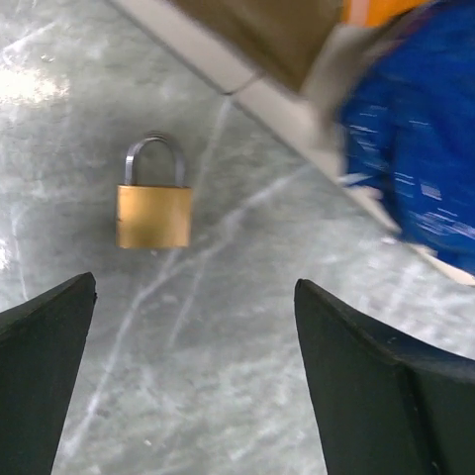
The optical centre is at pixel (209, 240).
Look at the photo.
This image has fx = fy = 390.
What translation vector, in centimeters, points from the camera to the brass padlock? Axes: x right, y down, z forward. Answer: (-2.7, -1.3, 19.1)
